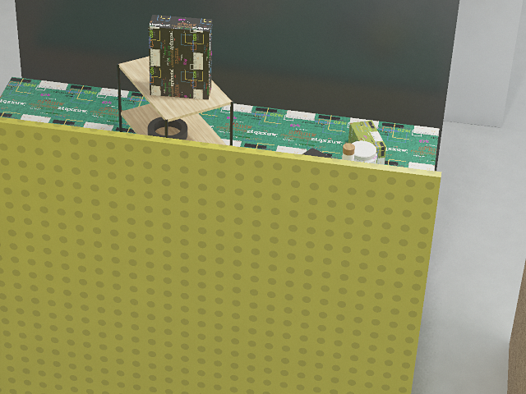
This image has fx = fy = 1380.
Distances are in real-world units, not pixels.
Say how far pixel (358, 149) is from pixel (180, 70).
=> 1.8 feet
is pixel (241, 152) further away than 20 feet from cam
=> no
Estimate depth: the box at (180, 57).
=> 11.4 feet
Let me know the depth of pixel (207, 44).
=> 11.3 feet
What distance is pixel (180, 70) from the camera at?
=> 11.5 feet
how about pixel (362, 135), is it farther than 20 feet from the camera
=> no
